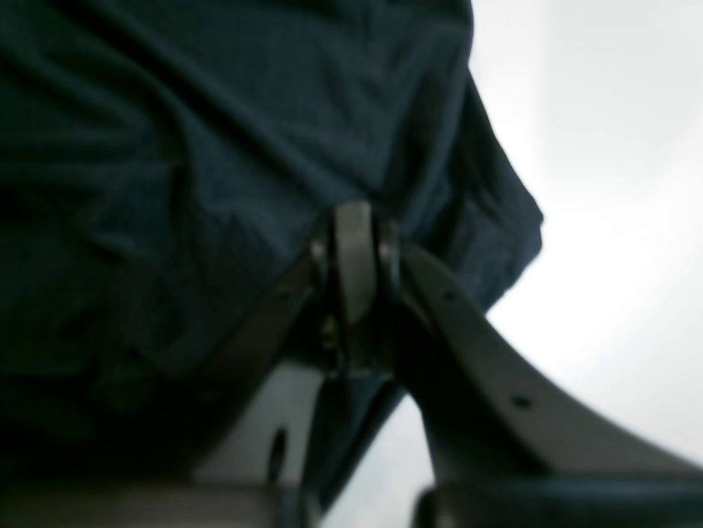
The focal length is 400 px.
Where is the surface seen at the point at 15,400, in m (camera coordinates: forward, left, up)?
(0.135, 0.110, -0.045)

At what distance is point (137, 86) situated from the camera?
0.533 ft

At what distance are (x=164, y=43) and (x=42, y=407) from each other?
14.3 cm

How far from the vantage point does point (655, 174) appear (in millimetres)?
225

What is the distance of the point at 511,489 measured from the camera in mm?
38

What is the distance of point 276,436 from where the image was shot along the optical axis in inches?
2.69

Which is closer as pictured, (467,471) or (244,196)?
(467,471)

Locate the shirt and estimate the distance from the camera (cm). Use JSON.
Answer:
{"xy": [120, 182], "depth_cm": 15.3}

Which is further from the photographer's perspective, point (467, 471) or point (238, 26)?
point (238, 26)

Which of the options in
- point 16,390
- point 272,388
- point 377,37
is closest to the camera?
point 272,388

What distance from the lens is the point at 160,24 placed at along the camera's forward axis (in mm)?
170

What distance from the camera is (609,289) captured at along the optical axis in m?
0.20

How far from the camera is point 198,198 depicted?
0.515 feet

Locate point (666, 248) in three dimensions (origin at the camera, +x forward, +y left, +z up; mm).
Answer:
(216, -177, 9)

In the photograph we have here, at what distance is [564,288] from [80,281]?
208 mm

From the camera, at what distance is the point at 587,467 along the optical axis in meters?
0.04

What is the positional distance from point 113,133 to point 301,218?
0.256 feet

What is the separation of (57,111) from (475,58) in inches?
7.49
